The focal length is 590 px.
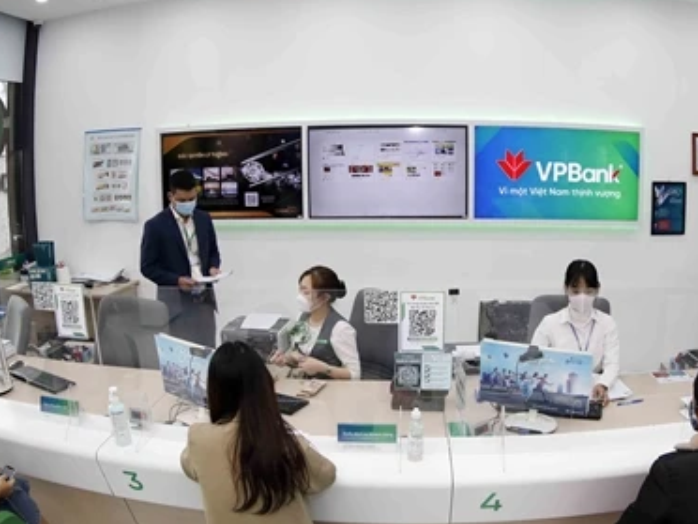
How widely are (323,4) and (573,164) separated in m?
2.36

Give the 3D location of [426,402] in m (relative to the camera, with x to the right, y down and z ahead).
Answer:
(0.33, 0.59, 2.44)

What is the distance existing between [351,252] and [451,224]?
2.80 feet

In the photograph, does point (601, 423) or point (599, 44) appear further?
point (599, 44)

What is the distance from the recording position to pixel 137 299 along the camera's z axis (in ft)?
9.88

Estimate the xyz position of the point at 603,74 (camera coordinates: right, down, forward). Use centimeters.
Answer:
(209, -154, 463)

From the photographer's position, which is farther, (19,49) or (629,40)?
(19,49)

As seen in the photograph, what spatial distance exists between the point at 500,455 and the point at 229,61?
13.1 feet

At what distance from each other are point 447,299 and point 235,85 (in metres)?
3.26

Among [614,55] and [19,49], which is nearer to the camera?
[614,55]

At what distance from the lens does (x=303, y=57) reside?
189 inches

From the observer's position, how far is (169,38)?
5.10 meters

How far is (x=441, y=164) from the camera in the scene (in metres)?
4.67

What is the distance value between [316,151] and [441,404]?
2868 millimetres

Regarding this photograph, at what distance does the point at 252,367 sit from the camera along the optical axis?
5.39ft

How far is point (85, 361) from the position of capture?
3.02 m

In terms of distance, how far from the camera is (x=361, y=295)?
281cm

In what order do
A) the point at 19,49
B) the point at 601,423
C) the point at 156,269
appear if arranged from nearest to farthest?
the point at 601,423 < the point at 156,269 < the point at 19,49

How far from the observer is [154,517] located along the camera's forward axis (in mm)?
2391

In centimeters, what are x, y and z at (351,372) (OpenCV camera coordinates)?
(2, 53, 280)

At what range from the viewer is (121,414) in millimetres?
2302

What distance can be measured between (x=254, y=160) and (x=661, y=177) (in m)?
3.41

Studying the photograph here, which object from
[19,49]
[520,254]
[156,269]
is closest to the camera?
[156,269]
